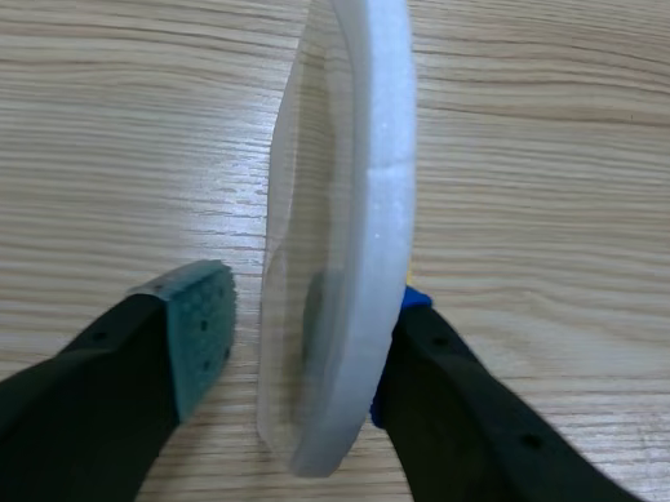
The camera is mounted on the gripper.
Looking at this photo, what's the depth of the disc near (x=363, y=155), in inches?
2.9 in
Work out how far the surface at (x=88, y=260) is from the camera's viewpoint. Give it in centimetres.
15.0 cm
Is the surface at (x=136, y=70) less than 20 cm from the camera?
Yes
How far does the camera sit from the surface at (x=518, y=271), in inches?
7.0 in
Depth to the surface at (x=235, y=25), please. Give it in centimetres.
17.5 cm
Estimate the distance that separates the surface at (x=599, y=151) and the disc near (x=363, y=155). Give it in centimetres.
15.9 cm
